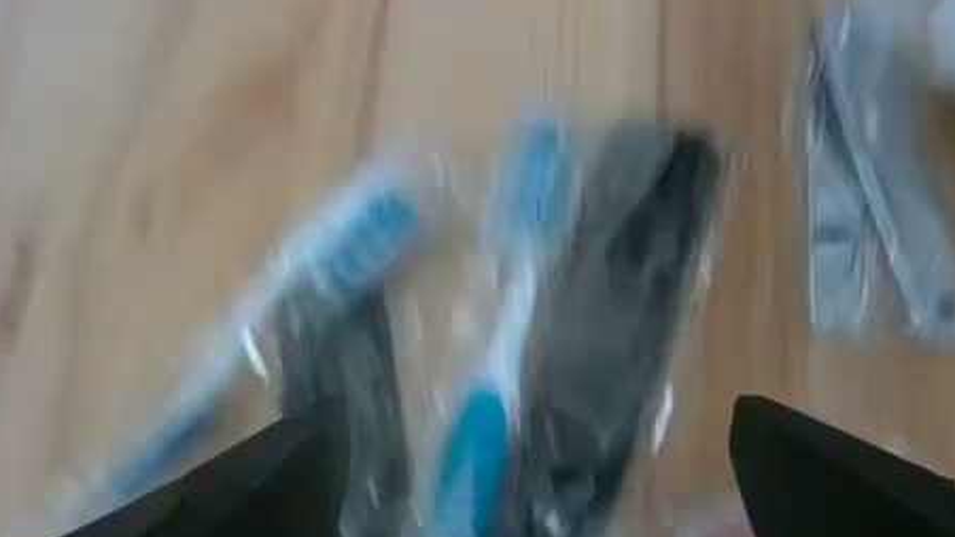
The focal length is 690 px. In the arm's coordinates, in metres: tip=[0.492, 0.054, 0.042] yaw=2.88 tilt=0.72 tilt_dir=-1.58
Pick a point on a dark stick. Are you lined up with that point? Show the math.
Dark stick: pixel (624, 279)
Where the gripper would land, going straight down: (581, 458)
Offset right in the picture ≈ 0.013 m
Offset up in the picture ≈ 0.042 m
Picture right, in the arm's axes = (cos(yaw), sin(yaw)) = (cos(2.88), sin(2.88)) = (-0.966, 0.259)
Picture up, in the arm's axes = (-sin(yaw), cos(yaw)) = (-0.259, -0.966)
Move = offset right * picture right + offset up * picture up = 0.013 * (-0.966, 0.259) + 0.042 * (-0.259, -0.966) = (-0.023, -0.037) m
Target = tip + move = (0.492, 0.054) + (-0.023, -0.037) = (0.469, 0.017) m
Length of the move = sqrt((-0.023)^2 + (-0.037)^2) = 0.044 m
Lined up (within 0.02 m)? 0.044 >= 0.02, so no
